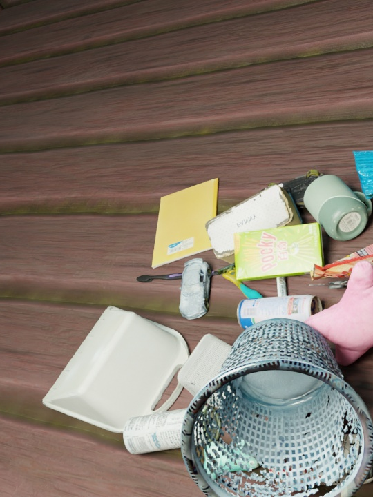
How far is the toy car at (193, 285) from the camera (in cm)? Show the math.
Edge pixels: (198, 257), (191, 319)
Actual size ≈ 11.6 cm
Apparent size = √((198 − 191)² + (319 − 257)²) = 62 px
Focal length ≈ 630 px
Distance from the camera = focal length × actual size / apparent size = 630 × 11.6 / 62 = 117.9 cm
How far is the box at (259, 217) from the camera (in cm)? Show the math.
Edge pixels: (211, 246), (292, 200)
Actual size ≈ 17.3 cm
Apparent size = √((292 − 211)² + (246 − 200)²) = 93 px
Distance from the camera = focal length × actual size / apparent size = 630 × 17.3 / 93 = 117.2 cm
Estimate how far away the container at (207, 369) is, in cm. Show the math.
Edge pixels: (221, 339), (186, 390)
Actual size ≈ 9.6 cm
Apparent size = √((221 − 186)² + (390 − 339)²) = 62 px
Distance from the camera = focal length × actual size / apparent size = 630 × 9.6 / 62 = 97.5 cm
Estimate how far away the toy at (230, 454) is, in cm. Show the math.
Edge pixels: (217, 418), (217, 476)
Actual size ≈ 8.5 cm
Apparent size = 476 − 418 = 58 px
Distance from the camera = focal length × actual size / apparent size = 630 × 8.5 / 58 = 92.3 cm
